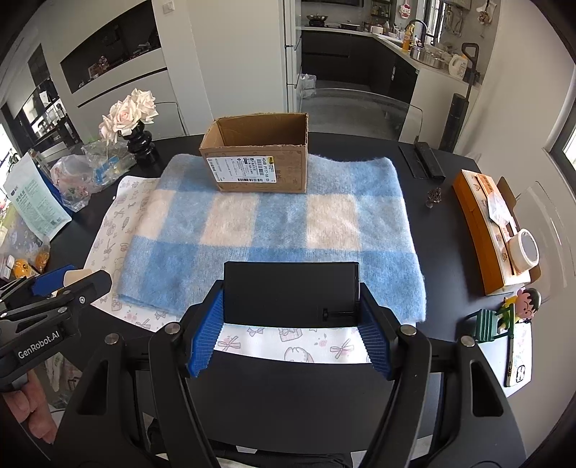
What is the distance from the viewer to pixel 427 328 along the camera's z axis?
0.344 metres

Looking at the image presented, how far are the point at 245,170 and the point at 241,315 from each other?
0.353 meters

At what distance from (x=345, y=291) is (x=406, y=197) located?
0.490 metres

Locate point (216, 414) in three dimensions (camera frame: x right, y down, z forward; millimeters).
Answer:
(-125, 324, 279)

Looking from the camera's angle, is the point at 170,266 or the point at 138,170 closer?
the point at 170,266

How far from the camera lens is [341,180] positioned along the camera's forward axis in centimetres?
48.5

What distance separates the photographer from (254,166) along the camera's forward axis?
1.311ft

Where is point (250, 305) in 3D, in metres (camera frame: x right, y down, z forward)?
(-0.018, 0.035, 0.104)

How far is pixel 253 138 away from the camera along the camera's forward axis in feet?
1.506

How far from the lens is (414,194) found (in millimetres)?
499

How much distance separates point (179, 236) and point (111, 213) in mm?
293

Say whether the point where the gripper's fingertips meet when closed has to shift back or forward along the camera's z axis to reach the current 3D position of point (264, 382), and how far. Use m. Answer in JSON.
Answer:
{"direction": "forward", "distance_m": 0.186}

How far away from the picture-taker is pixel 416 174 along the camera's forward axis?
0.532 meters

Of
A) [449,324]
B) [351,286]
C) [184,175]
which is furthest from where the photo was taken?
[184,175]

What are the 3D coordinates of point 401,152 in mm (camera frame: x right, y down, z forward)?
(353, -250, 580)

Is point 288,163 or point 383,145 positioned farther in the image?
point 383,145

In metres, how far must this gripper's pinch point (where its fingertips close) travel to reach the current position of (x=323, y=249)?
0.282

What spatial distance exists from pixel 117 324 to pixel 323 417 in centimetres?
44.5

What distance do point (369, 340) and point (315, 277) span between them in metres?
0.041

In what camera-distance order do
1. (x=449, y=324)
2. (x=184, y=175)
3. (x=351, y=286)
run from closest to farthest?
(x=351, y=286)
(x=449, y=324)
(x=184, y=175)

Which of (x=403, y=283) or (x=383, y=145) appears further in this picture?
(x=383, y=145)

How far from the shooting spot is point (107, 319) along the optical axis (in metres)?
0.338

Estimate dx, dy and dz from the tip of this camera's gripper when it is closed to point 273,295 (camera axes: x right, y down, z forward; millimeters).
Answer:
(-7, -7, -25)

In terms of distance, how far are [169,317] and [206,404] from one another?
0.585 feet

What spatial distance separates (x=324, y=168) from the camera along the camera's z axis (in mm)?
503

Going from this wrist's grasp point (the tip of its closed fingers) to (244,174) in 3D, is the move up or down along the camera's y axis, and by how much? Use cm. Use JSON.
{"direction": "up", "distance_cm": 15.3}

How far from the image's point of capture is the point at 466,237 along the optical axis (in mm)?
434
